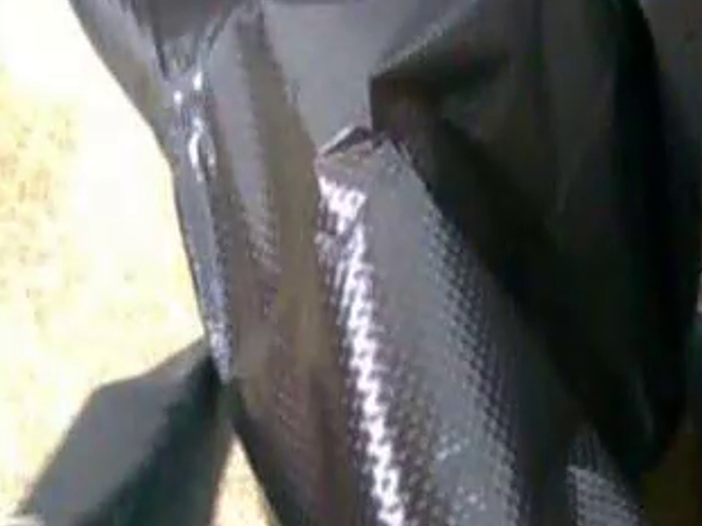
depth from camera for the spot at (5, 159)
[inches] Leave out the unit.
15.6

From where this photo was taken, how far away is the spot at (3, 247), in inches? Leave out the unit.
14.9

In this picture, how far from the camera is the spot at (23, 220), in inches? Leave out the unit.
15.1

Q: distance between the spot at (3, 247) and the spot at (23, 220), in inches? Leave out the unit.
0.6

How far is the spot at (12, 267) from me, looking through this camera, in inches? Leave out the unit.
14.7

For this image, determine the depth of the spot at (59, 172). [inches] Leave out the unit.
15.6

